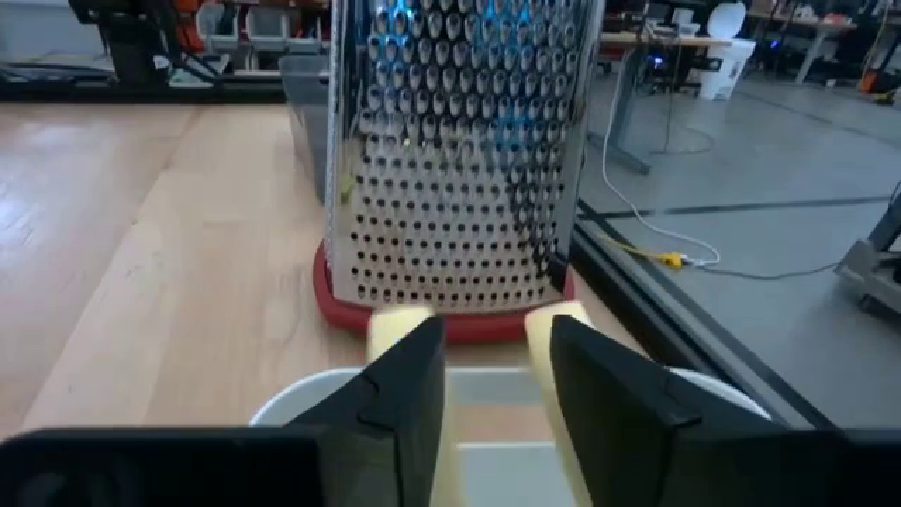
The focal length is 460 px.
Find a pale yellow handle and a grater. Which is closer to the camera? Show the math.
Pale yellow handle: pixel (539, 318), depth ≈ 12.6 cm
Grater: pixel (458, 93), depth ≈ 19.2 cm
Compare the depths: 12.6 < 19.2
Closer to the camera: pale yellow handle
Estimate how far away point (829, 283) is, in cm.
188.4
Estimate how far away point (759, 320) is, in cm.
163.6
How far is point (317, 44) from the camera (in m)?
1.987
